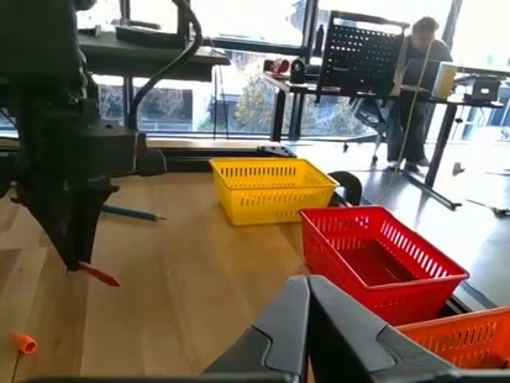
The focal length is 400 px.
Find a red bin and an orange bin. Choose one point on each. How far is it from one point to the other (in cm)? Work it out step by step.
Red bin: pixel (366, 251), depth ≈ 48.1 cm
Orange bin: pixel (492, 339), depth ≈ 32.1 cm
Offset across the image ≈ 8.8 cm
Depth offset = 48.1 - 32.1 = 16.0 cm
Distance = √(offset across the image² + depth offset²) = √(8.8² + 16.0²) = 18.3 cm
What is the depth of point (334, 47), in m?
2.195
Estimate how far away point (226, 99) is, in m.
3.448
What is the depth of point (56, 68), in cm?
26.0
